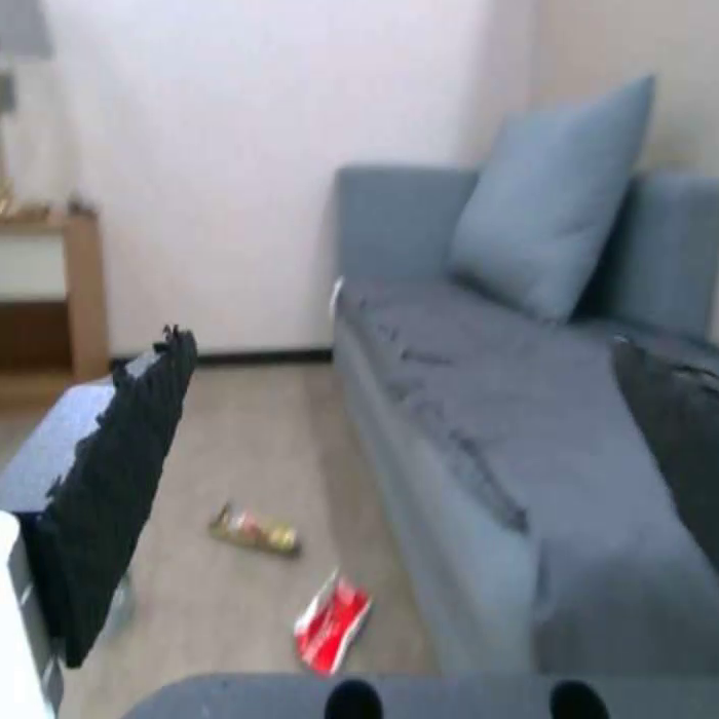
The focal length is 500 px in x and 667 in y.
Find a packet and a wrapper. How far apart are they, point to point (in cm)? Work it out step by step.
Packet: pixel (331, 623), depth ≈ 83.7 cm
Wrapper: pixel (255, 531), depth ≈ 105.2 cm
Offset across the image ≈ 18.2 cm
Depth offset = 105.2 - 83.7 = 21.5 cm
Distance = √(offset across the image² + depth offset²) = √(18.2² + 21.5²) = 28.2 cm
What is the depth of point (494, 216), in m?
1.46
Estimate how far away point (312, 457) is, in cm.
134.7
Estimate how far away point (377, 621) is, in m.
0.87
